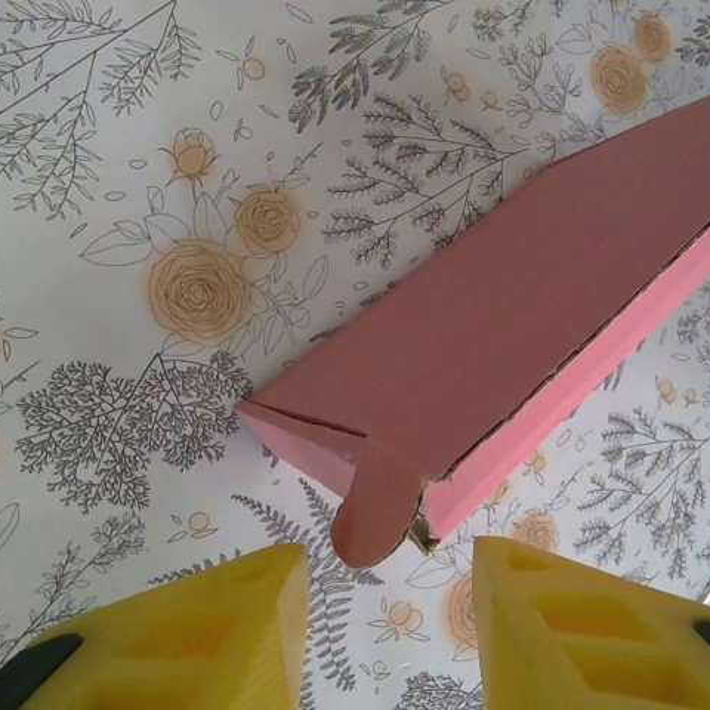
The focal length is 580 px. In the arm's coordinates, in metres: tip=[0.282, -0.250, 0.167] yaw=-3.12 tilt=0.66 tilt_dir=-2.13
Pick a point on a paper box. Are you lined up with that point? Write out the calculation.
Paper box: pixel (425, 400)
Where the gripper would land if lowered vertically: (352, 544)
Gap right in the picture ≈ 0.021 m
Gap up in the picture ≈ 0.027 m
Picture right, in the arm's axes = (cos(yaw), sin(yaw)) = (cos(-3.12), sin(-3.12)) = (-1.000, -0.022)
Picture up, in the arm's axes = (-sin(yaw), cos(yaw)) = (0.022, -1.000)
Move = gap right × picture right + gap up × picture up = 0.021 × (-1.000, -0.022) + 0.027 × (0.022, -1.000) = (-0.020, -0.027) m
New position = tip + move = (0.282, -0.250) + (-0.020, -0.027) = (0.262, -0.277) m
Length of the move = √((-0.020)² + (-0.027)²) = 0.034 m
Lined up (within 0.02 m)? 0.034 ≥ 0.02, so no
